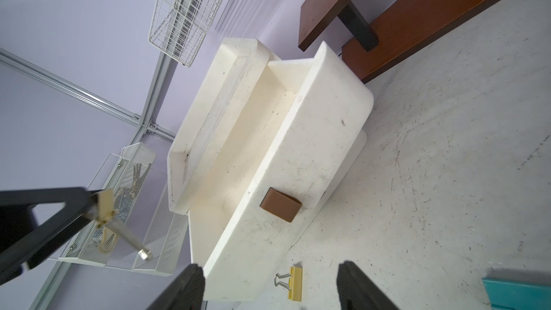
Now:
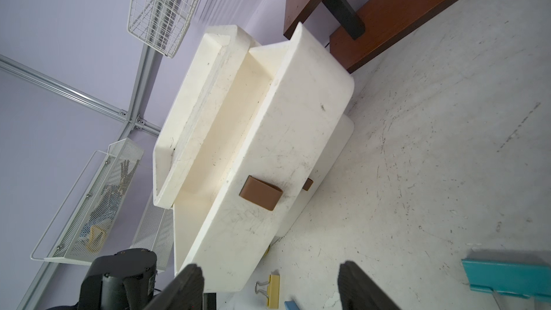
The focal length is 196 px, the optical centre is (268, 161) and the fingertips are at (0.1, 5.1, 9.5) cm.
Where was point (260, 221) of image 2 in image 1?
[278, 232]
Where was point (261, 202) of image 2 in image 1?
[280, 213]
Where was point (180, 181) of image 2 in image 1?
[196, 189]
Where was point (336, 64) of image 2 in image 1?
[357, 80]
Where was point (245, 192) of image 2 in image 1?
[265, 203]
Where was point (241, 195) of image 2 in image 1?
[261, 206]
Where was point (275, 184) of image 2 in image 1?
[294, 196]
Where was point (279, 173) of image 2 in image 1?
[298, 185]
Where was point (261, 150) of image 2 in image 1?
[283, 163]
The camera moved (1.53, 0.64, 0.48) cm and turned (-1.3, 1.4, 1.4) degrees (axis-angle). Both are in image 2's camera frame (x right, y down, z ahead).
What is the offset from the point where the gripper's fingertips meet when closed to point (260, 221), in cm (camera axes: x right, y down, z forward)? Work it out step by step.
In image 1: (278, 232)
Lens distortion: small
With the camera's turn undone = (278, 232) rotated by (1.3, -1.4, -1.4) degrees = (275, 227)
Parallax in x = 275 - 260 = 15 px
Pixels from centre = 275 - 268 = 7 px
Depth = (focal length * move right - pixels from centre * move ahead) / parallax = (196 * 1.53 - 7 * 0.48) / 15 = (299.88 - 3.36) / 15 = 296.52 / 15 = 19.8 cm
Right of the camera ~ -0.7 cm
Down from the camera ~ 5.6 cm
From the fingertips = (right, down, depth) - fingertips = (-0.7, 5.6, 19.8) - (0.1, 5.1, 9.5) = (-0.8, 0.5, 10.3) cm
Between the fingers? no
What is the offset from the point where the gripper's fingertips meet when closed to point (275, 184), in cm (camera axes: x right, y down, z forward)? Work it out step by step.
In image 1: (294, 196)
Lens distortion: small
With the camera's turn undone = (294, 196) rotated by (1.3, -1.4, -1.4) degrees = (290, 191)
Parallax in x = 290 - 275 = 15 px
Pixels from centre = 290 - 268 = 22 px
Depth = (focal length * move right - pixels from centre * move ahead) / parallax = (196 * 1.53 - 22 * 0.48) / 15 = (299.88 - 10.56) / 15 = 289.32 / 15 = 19.3 cm
Right of the camera ~ 0.7 cm
Down from the camera ~ 2.1 cm
From the fingertips = (right, down, depth) - fingertips = (0.7, 2.1, 19.3) - (0.1, 5.1, 9.5) = (0.6, -3.0, 9.8) cm
Between the fingers? no
